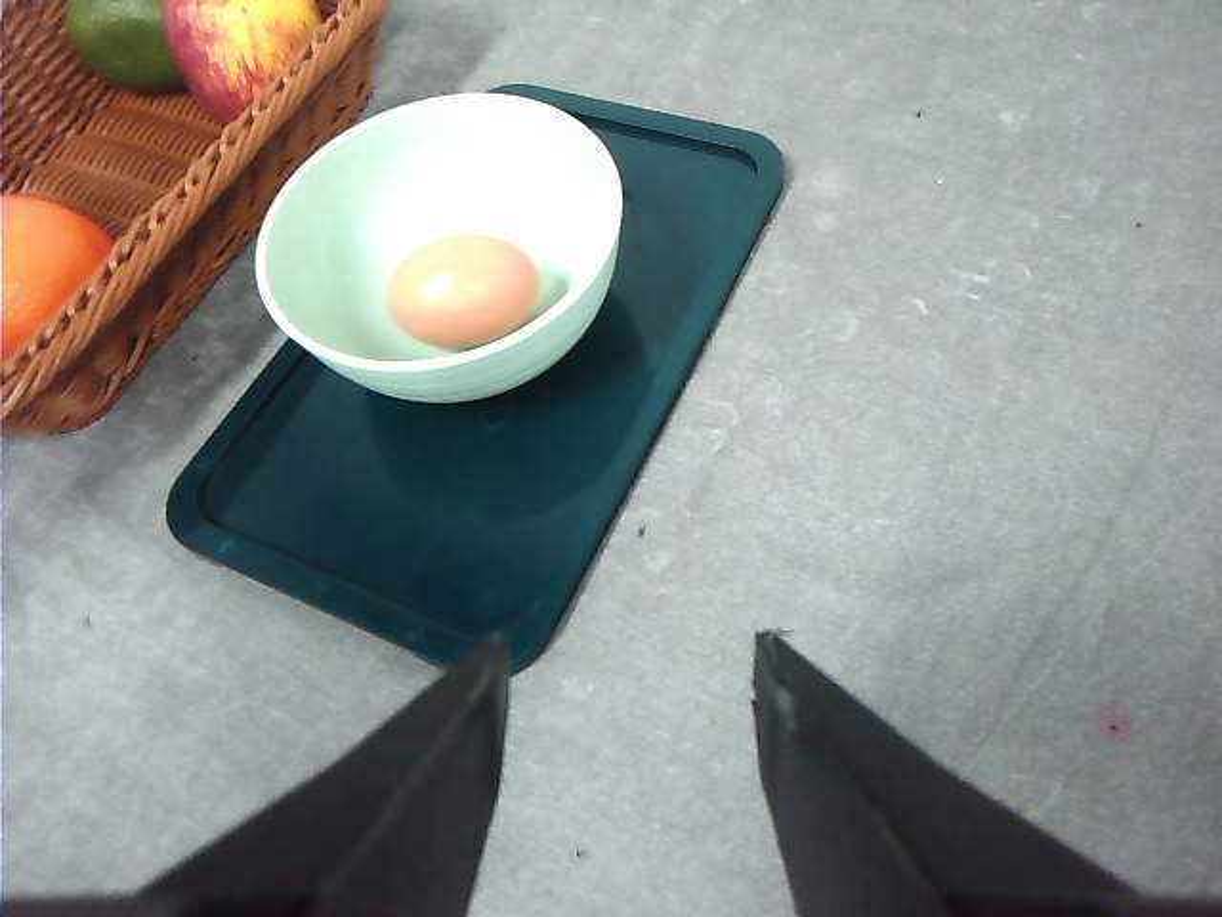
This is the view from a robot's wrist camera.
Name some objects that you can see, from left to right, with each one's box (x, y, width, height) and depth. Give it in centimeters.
1. brown wicker basket: [0, 0, 386, 432], 33.9 cm
2. orange fruit: [0, 195, 113, 164], 33.2 cm
3. red yellow apple: [162, 0, 159, 122], 37.6 cm
4. dark green tray: [168, 86, 615, 583], 31.6 cm
5. light green bowl: [256, 94, 366, 307], 34.8 cm
6. brown egg: [388, 235, 152, 115], 32.4 cm

